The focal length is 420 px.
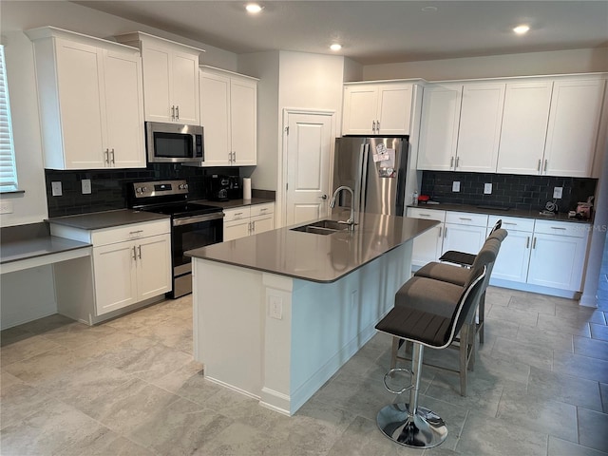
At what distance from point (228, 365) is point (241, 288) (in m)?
0.56

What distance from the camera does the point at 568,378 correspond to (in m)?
2.96

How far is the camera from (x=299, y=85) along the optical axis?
5164 mm

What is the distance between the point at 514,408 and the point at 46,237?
12.3 ft

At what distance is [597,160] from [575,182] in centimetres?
43

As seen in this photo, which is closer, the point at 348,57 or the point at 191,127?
the point at 191,127

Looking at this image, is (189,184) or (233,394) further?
(189,184)

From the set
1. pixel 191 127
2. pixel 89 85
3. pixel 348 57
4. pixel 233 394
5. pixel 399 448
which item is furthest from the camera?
pixel 348 57

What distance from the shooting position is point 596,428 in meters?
2.41

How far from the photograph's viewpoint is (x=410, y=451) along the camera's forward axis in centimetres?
219

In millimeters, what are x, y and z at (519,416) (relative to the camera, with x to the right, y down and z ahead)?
(1297, 1136, 2508)

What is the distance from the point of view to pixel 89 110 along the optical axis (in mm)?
3500

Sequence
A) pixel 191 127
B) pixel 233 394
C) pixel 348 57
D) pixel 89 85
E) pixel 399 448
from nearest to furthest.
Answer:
pixel 399 448 < pixel 233 394 < pixel 89 85 < pixel 191 127 < pixel 348 57

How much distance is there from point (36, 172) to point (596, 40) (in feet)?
17.8

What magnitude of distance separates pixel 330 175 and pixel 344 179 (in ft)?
0.87

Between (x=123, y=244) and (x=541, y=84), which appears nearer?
(x=123, y=244)

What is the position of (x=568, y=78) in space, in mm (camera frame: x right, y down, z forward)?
(2806, -1587, 4414)

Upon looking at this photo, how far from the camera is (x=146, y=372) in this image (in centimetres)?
288

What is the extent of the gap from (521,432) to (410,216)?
10.3 ft

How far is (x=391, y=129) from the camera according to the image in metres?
5.15

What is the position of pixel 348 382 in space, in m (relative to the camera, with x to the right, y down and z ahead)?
(0.30, 1.05, 2.83)

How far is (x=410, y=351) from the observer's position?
326 centimetres

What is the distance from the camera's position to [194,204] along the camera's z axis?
4703mm
